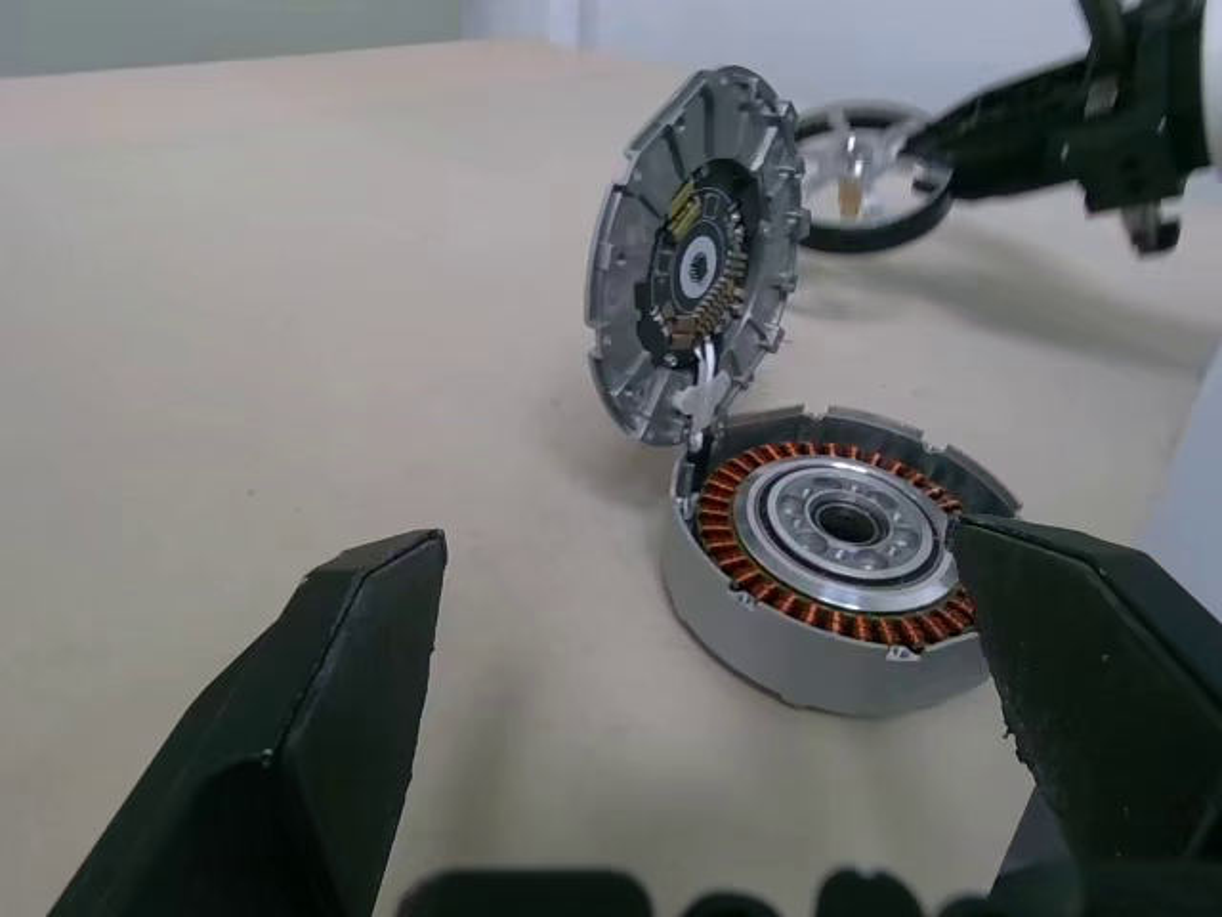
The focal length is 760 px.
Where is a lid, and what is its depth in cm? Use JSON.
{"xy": [701, 224], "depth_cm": 17.9}
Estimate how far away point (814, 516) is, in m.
0.192
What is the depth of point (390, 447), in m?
0.223
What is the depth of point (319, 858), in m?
0.063
